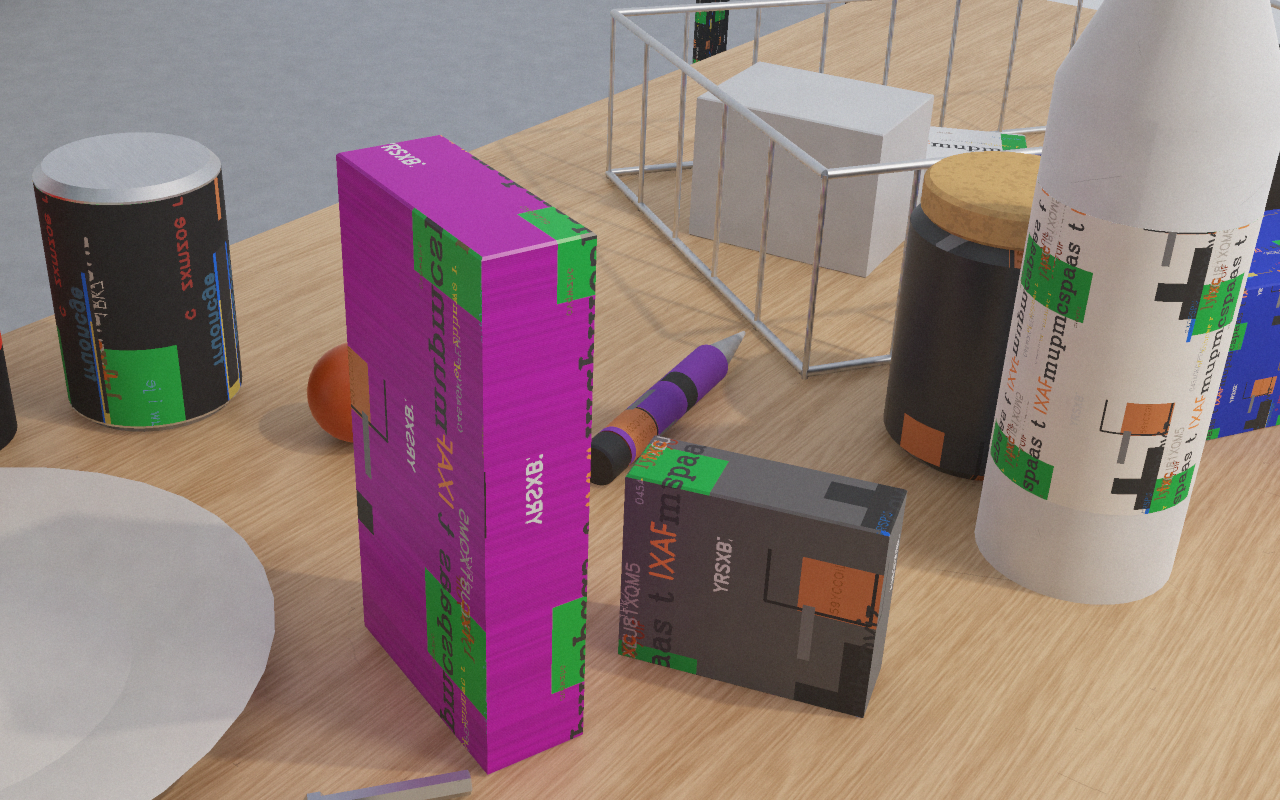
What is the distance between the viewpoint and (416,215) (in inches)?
16.40

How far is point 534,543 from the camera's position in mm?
445

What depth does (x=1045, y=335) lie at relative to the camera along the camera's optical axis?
0.534 m

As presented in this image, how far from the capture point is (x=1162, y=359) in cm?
51.8

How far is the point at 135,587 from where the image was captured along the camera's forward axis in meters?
0.542

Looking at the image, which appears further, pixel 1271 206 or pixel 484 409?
pixel 1271 206

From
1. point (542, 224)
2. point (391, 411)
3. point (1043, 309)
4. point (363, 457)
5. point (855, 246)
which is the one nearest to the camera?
point (542, 224)

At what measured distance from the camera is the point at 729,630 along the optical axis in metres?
0.509

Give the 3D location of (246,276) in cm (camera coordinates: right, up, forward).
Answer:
(-20.4, 6.4, 78.8)

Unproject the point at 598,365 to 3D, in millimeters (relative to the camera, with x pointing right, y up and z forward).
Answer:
(-20, 16, 718)

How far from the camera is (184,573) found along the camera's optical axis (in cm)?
54.3

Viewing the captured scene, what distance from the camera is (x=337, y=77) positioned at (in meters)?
4.073

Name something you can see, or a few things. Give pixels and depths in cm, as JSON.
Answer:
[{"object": "box", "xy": [758, 572], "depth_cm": 49.4}]

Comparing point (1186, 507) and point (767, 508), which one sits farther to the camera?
point (1186, 507)

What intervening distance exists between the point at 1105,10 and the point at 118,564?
39.2cm

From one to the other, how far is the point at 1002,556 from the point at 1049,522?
0.029 metres

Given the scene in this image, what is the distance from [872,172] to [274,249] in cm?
33.4

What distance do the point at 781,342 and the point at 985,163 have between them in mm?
146
